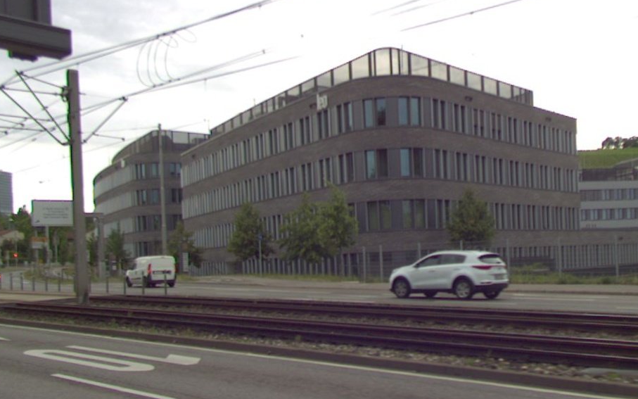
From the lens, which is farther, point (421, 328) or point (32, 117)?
point (32, 117)

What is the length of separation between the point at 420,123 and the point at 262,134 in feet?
56.3

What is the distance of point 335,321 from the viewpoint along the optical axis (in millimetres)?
14441

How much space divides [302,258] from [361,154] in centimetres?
850

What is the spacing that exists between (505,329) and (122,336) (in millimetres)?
7880

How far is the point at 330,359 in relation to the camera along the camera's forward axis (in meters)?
10.3

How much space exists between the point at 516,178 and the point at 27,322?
48.9m

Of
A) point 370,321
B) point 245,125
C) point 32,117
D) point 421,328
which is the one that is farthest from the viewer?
point 245,125

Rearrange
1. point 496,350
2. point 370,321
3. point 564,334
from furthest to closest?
point 370,321 > point 564,334 > point 496,350

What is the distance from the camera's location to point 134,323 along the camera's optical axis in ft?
56.2

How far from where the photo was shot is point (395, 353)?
1023 cm

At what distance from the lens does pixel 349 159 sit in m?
52.5

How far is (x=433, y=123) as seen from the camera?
52.3 m

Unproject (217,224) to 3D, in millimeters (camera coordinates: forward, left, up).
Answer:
(73054, 10278, -2552)

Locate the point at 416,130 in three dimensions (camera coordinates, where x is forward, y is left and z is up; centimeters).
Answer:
(5104, -720, 485)

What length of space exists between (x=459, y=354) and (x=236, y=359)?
11.3 feet

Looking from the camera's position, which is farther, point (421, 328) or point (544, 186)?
point (544, 186)

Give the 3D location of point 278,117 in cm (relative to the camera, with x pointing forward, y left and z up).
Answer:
(6084, 327, 668)

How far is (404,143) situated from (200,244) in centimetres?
3390

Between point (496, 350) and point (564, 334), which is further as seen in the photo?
point (564, 334)

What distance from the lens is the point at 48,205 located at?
71.6 meters

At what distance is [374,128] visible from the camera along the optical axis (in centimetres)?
5113

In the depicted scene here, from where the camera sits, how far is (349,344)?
11927 millimetres
